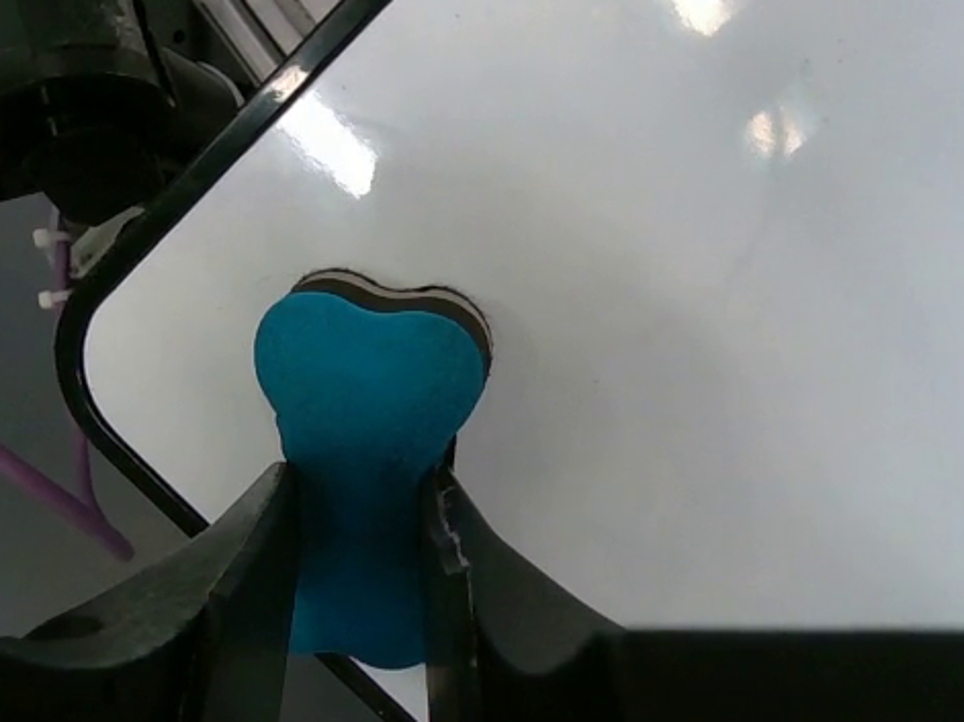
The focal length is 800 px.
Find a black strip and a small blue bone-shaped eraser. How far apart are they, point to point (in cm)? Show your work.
Black strip: pixel (70, 338), depth ≈ 16.1 cm
Small blue bone-shaped eraser: pixel (369, 369), depth ≈ 12.9 cm
Gap across the image ≈ 6.2 cm
Depth gap = 16.1 - 12.9 = 3.2 cm
Straight-line distance = √(gap across the image² + depth gap²) = √(6.2² + 3.2²) = 7.0 cm
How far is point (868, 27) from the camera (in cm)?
12.4
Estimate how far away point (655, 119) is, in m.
0.133
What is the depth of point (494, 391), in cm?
15.6
